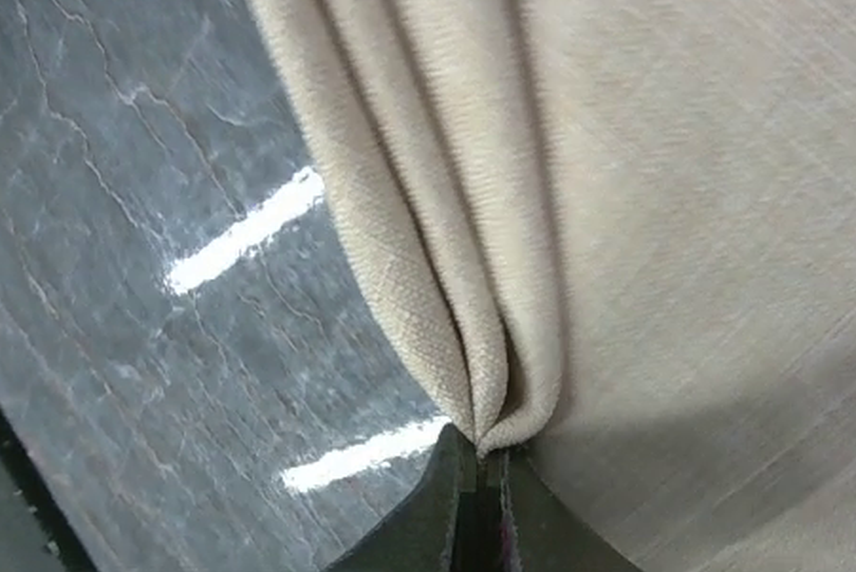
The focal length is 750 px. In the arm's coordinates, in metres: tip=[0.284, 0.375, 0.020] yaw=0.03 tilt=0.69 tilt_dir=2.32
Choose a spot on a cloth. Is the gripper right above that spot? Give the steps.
Cloth: pixel (708, 173)
Where the gripper would land: (504, 429)
Error right in the picture ≈ 0.038 m
Error up in the picture ≈ 0.055 m
Picture right, in the arm's axes = (cos(yaw), sin(yaw)) = (cos(0.03), sin(0.03)) = (1.000, 0.030)
Picture up, in the arm's axes = (-sin(yaw), cos(yaw)) = (-0.030, 1.000)
Move = error right · picture right + error up · picture up = 0.038 · (1.000, 0.030) + 0.055 · (-0.030, 1.000) = (0.036, 0.056) m
Target = tip + move = (0.284, 0.375) + (0.036, 0.056) = (0.320, 0.431) m
Distance to move = √(0.036² + 0.056²) = 0.067 m
Lined up (within 0.02 m)? 0.067 ≥ 0.02, so no
